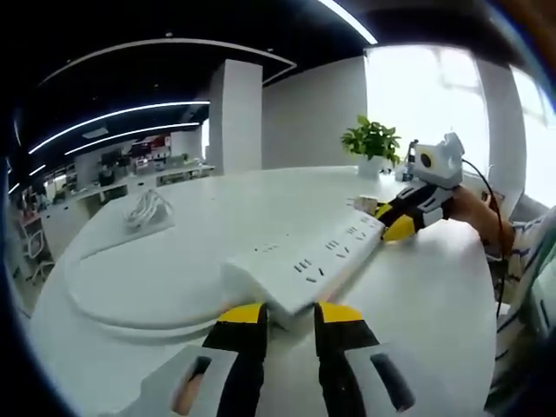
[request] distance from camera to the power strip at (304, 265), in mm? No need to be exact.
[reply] 129 mm
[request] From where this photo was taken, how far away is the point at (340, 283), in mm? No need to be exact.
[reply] 134 mm
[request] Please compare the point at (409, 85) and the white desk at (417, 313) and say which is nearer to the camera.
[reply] The white desk at (417, 313)
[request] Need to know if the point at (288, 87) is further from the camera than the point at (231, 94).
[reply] Yes
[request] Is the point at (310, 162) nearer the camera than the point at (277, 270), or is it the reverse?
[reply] The point at (277, 270)
